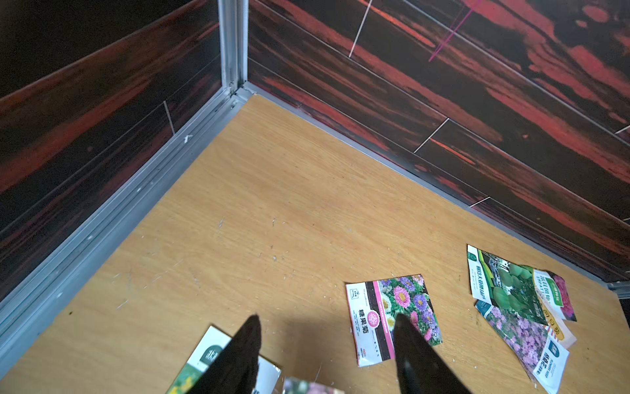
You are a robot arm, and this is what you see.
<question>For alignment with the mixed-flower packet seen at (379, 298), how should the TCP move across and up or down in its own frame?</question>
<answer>You'd move 4.0 inches right and 9.4 inches down.</answer>
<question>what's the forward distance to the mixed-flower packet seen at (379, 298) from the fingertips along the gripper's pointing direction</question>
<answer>Something like 8.5 inches.</answer>
